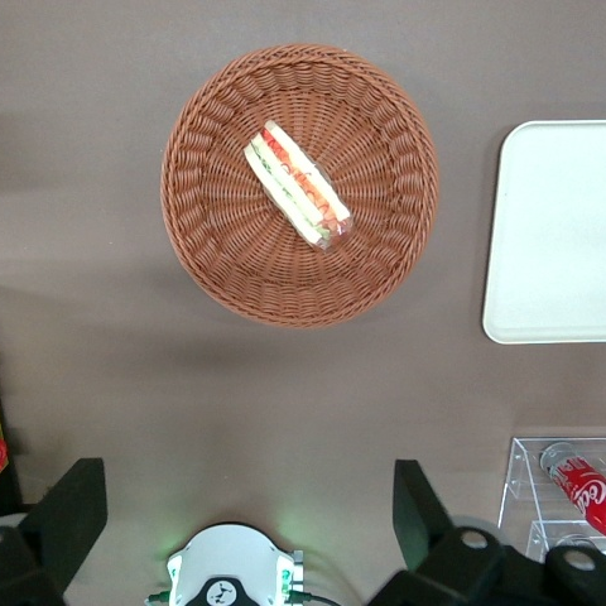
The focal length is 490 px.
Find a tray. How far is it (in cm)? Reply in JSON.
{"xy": [596, 229], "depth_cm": 58.3}
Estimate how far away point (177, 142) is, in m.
0.49
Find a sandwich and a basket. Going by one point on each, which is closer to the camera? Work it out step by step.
Sandwich: at (297, 184), depth ~ 47.3 cm
Basket: at (212, 240), depth ~ 57.2 cm
Compare the depths: 47.3 < 57.2
Answer: sandwich
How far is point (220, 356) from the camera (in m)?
0.64
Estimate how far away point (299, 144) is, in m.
0.53
